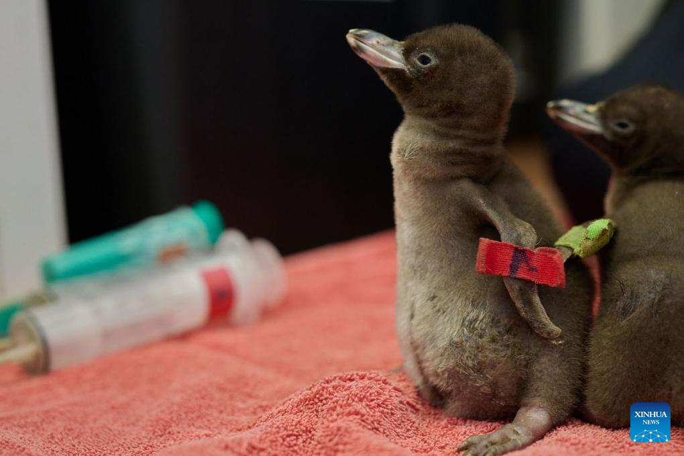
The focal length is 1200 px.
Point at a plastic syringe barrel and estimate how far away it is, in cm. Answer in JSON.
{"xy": [157, 306], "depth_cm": 54.8}
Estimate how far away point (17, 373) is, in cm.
50.4
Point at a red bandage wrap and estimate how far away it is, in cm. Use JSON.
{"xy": [521, 262], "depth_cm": 35.1}
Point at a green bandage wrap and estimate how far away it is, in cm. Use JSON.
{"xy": [587, 237], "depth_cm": 36.3}
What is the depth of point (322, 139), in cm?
70.5
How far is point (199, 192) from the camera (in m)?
0.662
